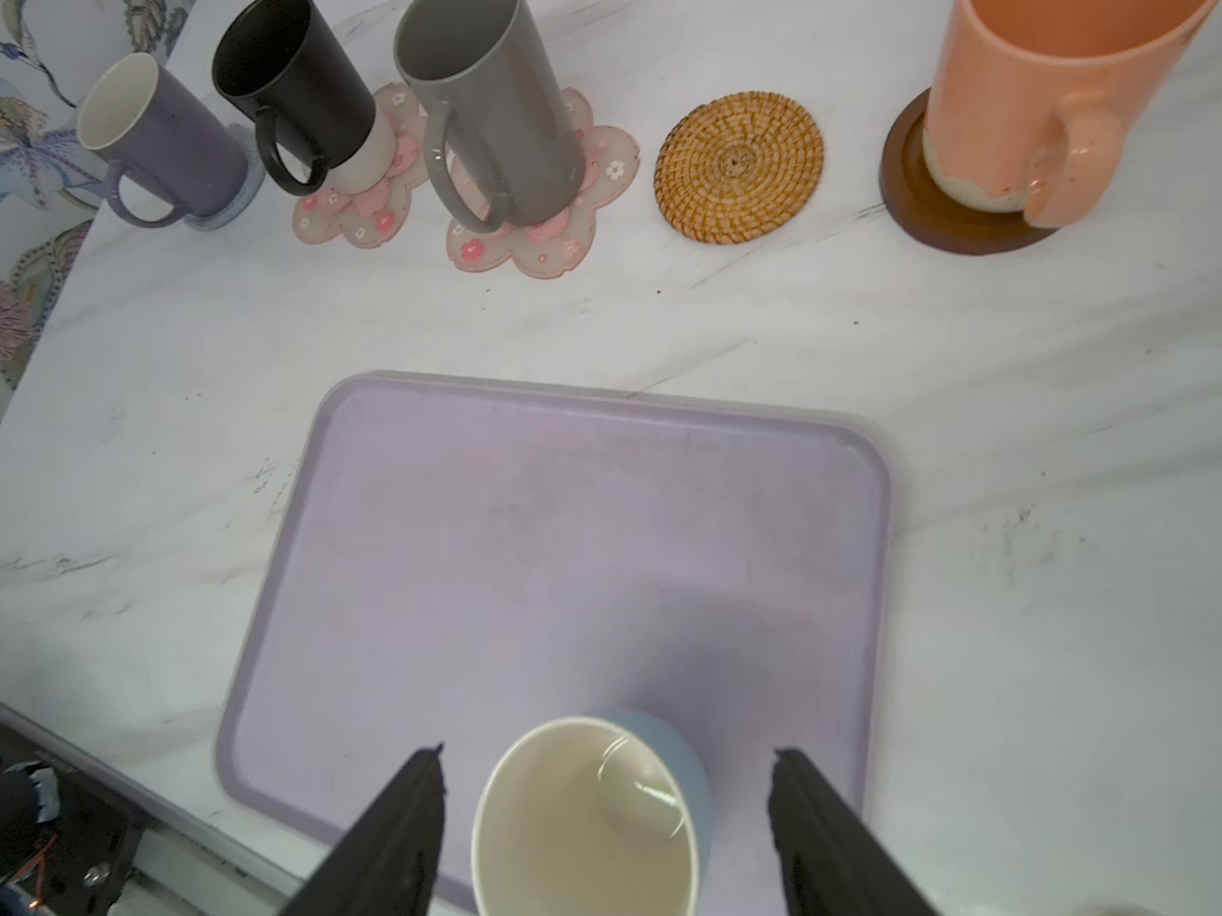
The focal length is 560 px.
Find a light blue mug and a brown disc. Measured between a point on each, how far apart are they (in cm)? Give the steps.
Light blue mug: pixel (544, 860), depth ≈ 23.1 cm
Brown disc: pixel (737, 174), depth ≈ 36.1 cm
Gap across the image ≈ 35.0 cm
Depth gap = 36.1 - 23.1 = 13.0 cm
Total distance = √(gap across the image² + depth gap²) = √(35.0² + 13.0²) = 37.3 cm
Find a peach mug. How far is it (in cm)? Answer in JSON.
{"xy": [1051, 70], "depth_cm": 21.6}
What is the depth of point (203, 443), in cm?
44.6
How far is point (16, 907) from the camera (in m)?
0.374
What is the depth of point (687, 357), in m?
0.343
